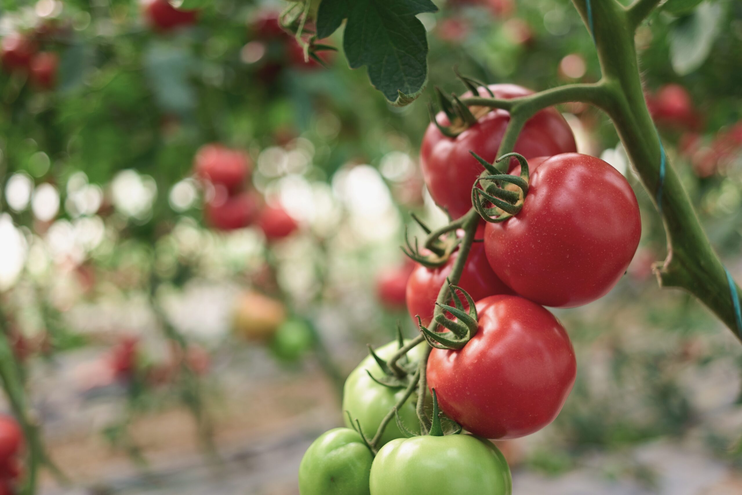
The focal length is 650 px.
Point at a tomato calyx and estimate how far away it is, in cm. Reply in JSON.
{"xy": [497, 191], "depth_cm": 28.8}
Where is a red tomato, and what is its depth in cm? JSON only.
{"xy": [567, 233], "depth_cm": 28.7}
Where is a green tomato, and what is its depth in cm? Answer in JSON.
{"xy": [378, 397], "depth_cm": 33.0}
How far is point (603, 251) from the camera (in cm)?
28.8
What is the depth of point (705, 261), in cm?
31.0
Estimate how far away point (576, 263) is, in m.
0.289
